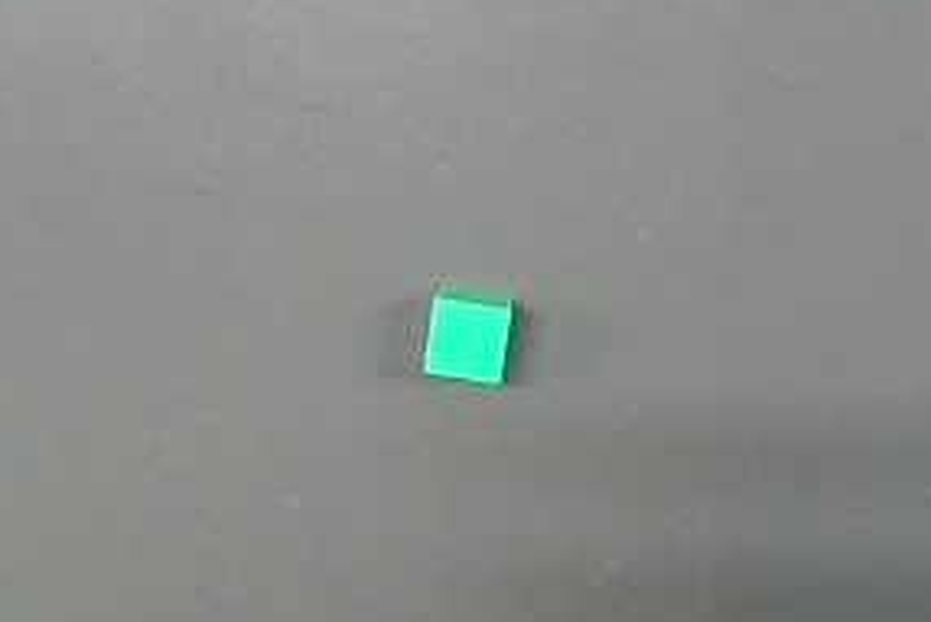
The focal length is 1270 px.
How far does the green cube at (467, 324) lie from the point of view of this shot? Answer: 568 mm.
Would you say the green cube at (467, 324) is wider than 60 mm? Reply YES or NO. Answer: NO.
